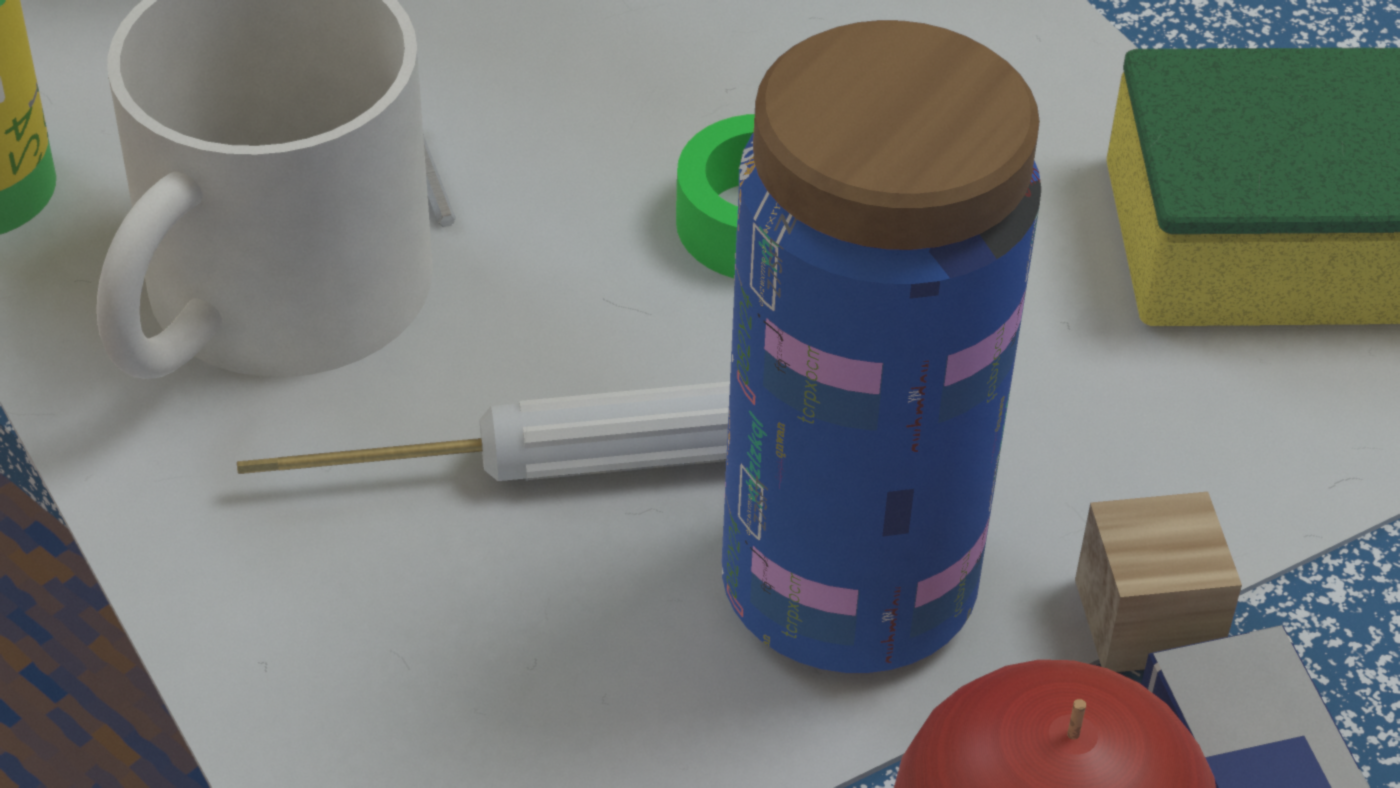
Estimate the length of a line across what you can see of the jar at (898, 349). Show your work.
Physical size ≈ 6.0 cm
Opposite edges: (732, 326), (1013, 366)
Size in the image = √((1013 - 732)² + (366 - 326)²) = 284 px
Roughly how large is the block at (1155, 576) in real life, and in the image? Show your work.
Physical size ≈ 3.6 cm
Opposite edges: (1132, 498), (1177, 646)
Size in the image = √((1177 - 1132)² + (646 - 498)²) = 155 px
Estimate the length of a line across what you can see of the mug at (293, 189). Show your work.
Physical size ≈ 7.4 cm
Opposite edges: (129, 189), (426, 189)
Size in the image = 426 - 129 = 297 px
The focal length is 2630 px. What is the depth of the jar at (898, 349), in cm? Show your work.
Distance = focal length · physical size / size in the image = 2630 · 6.0 / 284 = 55.6 cm
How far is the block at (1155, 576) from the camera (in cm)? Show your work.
Distance = focal length · physical size / size in the image = 2630 · 3.6 / 155 = 61.1 cm
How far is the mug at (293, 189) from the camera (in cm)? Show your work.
Distance = focal length · physical size / size in the image = 2630 · 7.4 / 297 = 65.5 cm
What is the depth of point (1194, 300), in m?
0.69
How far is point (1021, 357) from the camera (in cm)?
69.0
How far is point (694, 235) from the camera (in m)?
0.71
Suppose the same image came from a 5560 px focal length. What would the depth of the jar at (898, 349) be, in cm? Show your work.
Distance = focal length · physical size / size in the image = 5560 · 6.0 / 284 = 117.5 cm
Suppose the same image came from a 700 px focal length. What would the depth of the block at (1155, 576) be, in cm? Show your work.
Distance = focal length · physical size / size in the image = 700 · 3.6 / 155 = 16.3 cm
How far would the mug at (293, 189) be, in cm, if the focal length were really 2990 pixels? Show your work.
Distance = focal length · physical size / size in the image = 2990 · 7.4 / 297 = 74.5 cm
